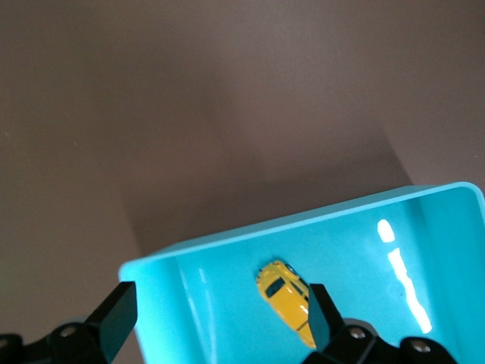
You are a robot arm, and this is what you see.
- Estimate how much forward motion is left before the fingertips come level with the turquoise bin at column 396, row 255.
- Approximately 161 millimeters.
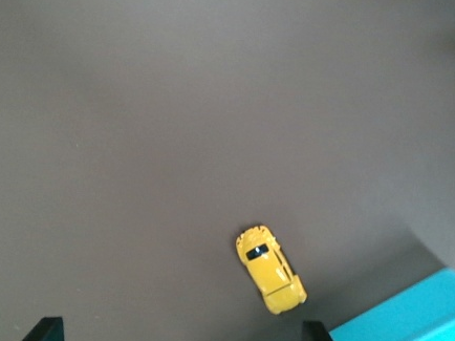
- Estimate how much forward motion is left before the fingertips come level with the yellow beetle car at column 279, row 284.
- Approximately 281 millimeters.
